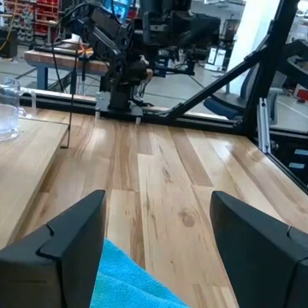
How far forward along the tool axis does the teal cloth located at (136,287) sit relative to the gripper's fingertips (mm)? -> 103 mm.
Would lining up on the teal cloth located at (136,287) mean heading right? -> No.
